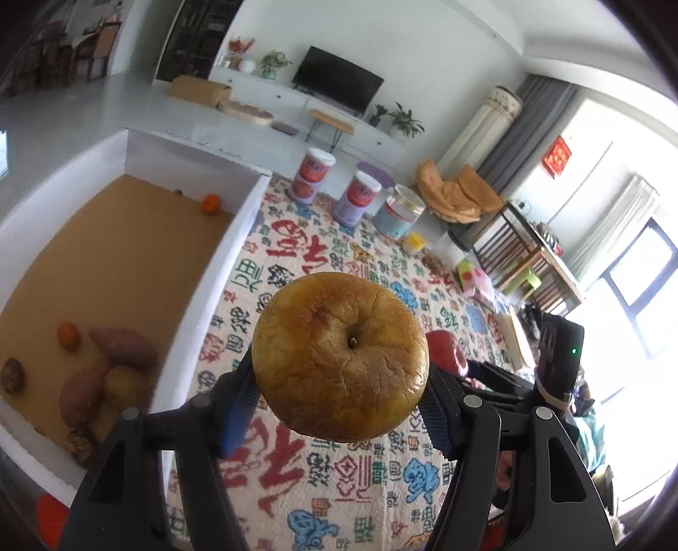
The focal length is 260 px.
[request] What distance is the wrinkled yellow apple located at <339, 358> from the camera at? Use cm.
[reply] 7.4cm
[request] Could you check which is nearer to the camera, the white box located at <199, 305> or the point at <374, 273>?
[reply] the white box located at <199, 305>
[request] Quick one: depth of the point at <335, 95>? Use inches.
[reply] 88.4in
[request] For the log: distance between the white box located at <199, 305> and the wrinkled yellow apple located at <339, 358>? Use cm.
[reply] 17.3cm
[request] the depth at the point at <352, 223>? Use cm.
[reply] 57.6cm
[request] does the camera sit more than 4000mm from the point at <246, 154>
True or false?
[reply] false
